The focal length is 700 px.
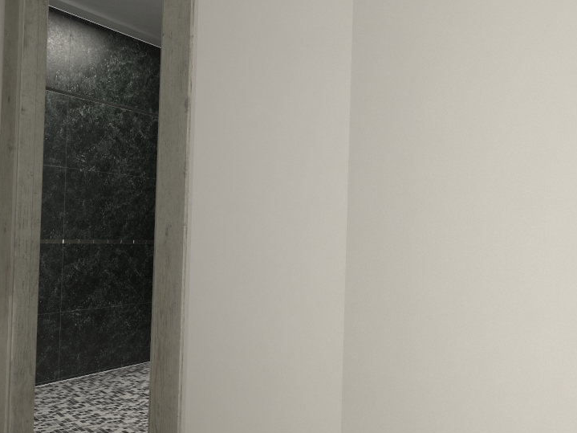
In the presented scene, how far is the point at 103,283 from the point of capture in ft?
19.7

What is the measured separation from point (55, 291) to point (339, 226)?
3.48 m

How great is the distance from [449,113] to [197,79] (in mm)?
1186

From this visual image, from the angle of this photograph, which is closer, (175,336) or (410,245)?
(410,245)

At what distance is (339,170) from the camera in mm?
2749

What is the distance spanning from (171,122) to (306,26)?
2.49ft

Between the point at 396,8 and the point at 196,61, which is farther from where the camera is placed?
the point at 196,61

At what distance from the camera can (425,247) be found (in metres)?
2.49

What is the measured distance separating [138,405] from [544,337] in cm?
334

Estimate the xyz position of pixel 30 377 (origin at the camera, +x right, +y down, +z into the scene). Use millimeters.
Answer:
(-1388, 878, 4068)

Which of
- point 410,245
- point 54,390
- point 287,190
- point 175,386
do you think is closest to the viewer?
point 410,245

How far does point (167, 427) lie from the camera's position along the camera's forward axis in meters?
3.13

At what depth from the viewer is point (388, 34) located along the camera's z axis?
2.63m

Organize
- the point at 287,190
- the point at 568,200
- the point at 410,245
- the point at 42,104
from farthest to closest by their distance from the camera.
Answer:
the point at 42,104
the point at 287,190
the point at 410,245
the point at 568,200

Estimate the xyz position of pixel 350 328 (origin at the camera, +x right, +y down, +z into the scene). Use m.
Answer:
(0.24, 0.43, 2.69)

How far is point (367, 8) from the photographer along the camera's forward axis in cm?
270

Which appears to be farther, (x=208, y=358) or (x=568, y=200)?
(x=208, y=358)

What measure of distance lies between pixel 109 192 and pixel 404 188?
3.95m

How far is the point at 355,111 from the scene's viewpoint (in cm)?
272

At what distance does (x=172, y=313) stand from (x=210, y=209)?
19.2 inches

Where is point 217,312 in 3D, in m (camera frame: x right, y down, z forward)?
(-0.29, 0.40, 3.02)

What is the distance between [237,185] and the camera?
2992 millimetres

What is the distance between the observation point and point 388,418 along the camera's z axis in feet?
8.41
